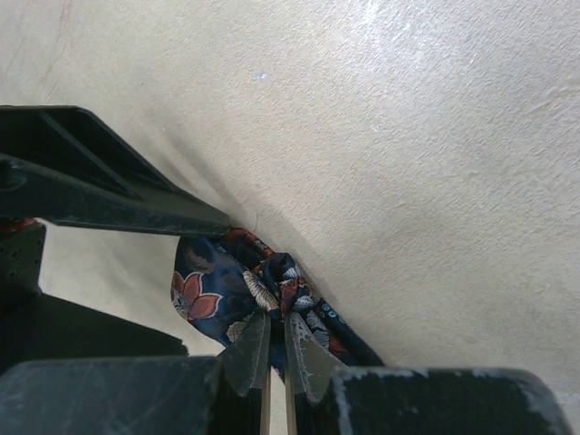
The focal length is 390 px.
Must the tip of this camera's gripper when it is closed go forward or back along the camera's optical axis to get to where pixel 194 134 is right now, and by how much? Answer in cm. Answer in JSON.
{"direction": "forward", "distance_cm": 3.6}

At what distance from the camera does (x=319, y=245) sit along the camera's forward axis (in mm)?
156

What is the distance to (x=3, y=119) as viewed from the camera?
0.125m

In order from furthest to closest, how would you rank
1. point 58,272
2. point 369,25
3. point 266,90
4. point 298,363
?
point 58,272 > point 266,90 > point 369,25 > point 298,363

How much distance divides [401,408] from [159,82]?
0.190 meters

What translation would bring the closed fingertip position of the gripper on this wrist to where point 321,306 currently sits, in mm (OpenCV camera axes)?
(16, -3, 8)

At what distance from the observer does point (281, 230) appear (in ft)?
0.539

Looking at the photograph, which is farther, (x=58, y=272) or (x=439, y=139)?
(x=58, y=272)

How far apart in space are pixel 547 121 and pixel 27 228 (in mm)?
195

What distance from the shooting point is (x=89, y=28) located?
0.210m

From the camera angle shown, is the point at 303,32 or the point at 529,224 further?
the point at 303,32

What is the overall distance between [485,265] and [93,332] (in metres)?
0.159

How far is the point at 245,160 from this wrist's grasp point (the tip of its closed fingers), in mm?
68

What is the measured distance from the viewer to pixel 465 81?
120 mm

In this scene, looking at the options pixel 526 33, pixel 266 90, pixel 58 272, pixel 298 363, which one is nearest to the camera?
pixel 298 363

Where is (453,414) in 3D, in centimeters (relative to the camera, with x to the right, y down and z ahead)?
(1.3, 1.6, 3.1)

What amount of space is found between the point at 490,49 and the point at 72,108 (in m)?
0.150

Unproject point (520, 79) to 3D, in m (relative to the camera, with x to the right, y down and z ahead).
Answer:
(0.065, -0.039, 0.112)

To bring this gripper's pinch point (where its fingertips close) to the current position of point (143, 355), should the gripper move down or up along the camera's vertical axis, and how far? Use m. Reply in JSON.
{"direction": "down", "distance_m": 0.022}

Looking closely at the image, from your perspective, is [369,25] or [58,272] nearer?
[369,25]

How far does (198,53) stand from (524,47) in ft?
0.410

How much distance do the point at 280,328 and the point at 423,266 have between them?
0.178ft

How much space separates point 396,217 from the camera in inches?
5.42

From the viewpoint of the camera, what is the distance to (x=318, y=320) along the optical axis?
151 millimetres

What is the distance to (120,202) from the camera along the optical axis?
0.128 meters

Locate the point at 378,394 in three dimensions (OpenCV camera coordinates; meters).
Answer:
(0.007, 0.015, 0.032)

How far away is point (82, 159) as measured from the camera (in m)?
0.139
